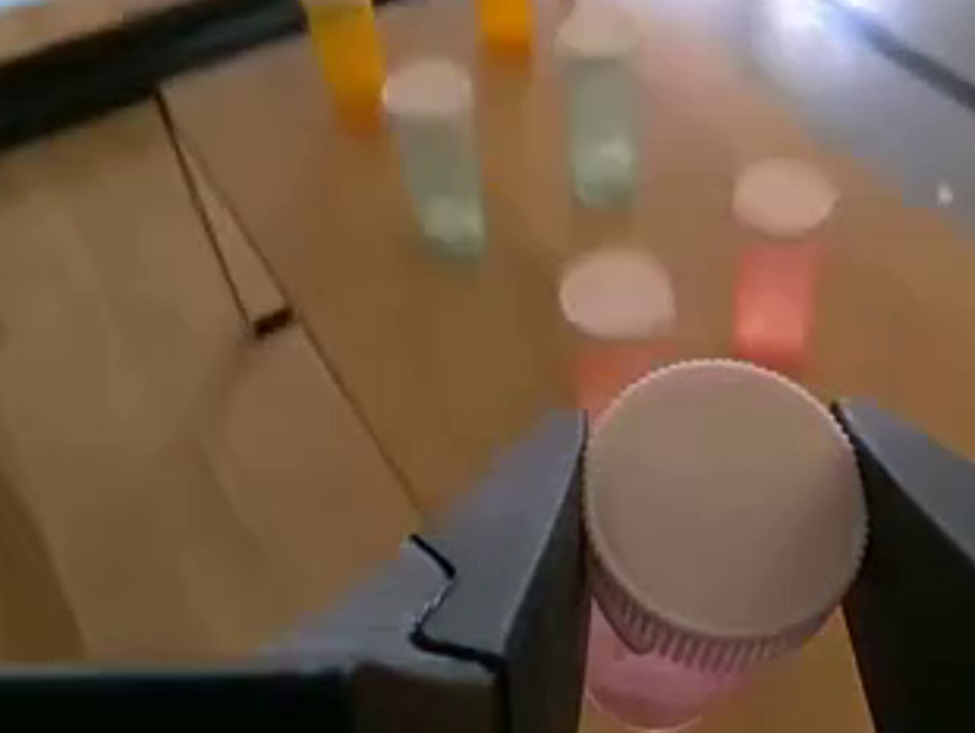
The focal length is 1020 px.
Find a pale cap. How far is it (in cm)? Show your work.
Location: (702, 552)
Opposite edges: (697, 359), (753, 659)
Apparent size = sqrt((753 - 697)^2 + (659 - 359)^2) = 305 px
Actual size ≈ 2.7 cm
Distance = focal length * actual size / apparent size = 1020 * 2.7 / 305 = 9.0 cm
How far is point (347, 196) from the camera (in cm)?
36.3
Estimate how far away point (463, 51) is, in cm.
42.6
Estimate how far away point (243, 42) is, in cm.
69.1
